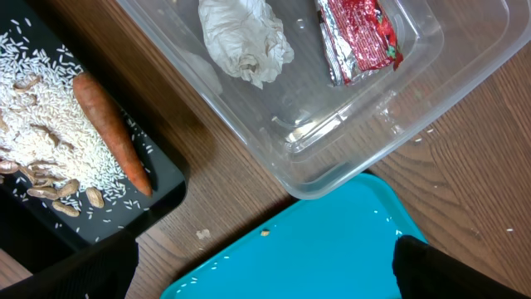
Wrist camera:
[request] how much do i slide the jaws over and up or down so they're lined up on the teal tray at pixel (321, 257)
Reply in plain English.
[reply] 6.3 cm right and 17.5 cm down to line up with the teal tray at pixel (321, 257).
[request] Which direction, left or right, aligns the end effector with the black tray at pixel (25, 213)? Reply in plain English.
[reply] left
[request] How far forward along the approach axis does the black tray at pixel (25, 213) sit relative to the gripper's fingertips? Reply in plain English.
[reply] 15.2 cm along the approach axis.
[request] sideways offset the orange carrot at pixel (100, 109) vs gripper
Reply in plain English.
[reply] Approximately 14.5 cm left.
